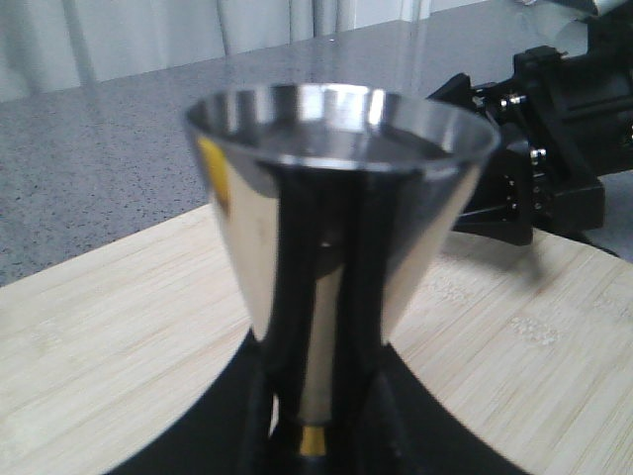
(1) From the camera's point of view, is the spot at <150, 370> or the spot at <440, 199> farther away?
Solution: the spot at <150, 370>
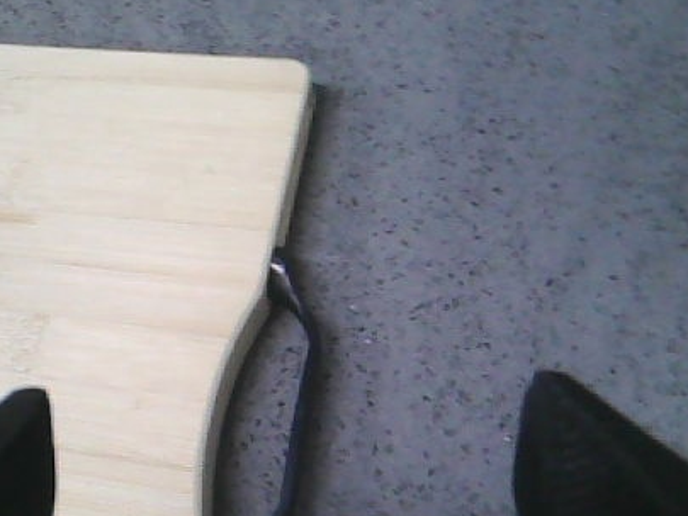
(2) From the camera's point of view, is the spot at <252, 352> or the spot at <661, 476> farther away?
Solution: the spot at <252, 352>
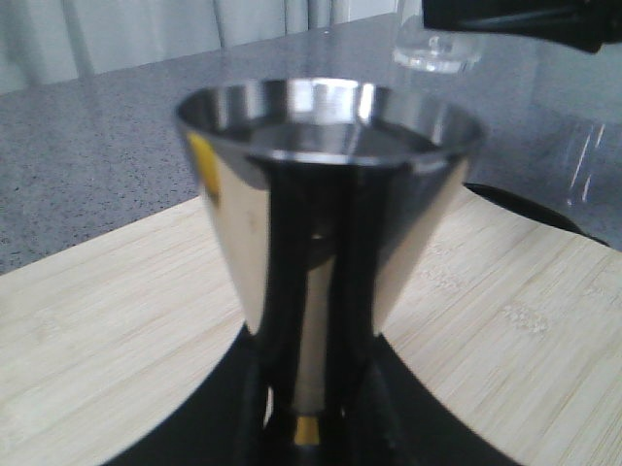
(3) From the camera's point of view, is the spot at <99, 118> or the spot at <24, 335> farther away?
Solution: the spot at <99, 118>
